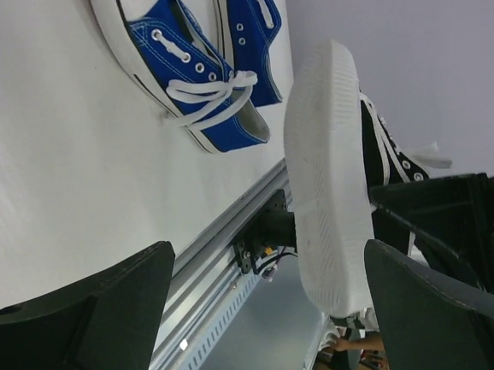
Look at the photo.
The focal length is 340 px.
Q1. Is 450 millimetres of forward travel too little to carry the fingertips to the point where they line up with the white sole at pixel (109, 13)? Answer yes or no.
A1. No.

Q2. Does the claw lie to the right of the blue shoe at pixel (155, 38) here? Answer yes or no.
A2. Yes.

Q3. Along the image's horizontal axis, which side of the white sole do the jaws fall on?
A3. right

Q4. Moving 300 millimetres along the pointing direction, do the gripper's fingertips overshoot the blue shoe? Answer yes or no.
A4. Yes.

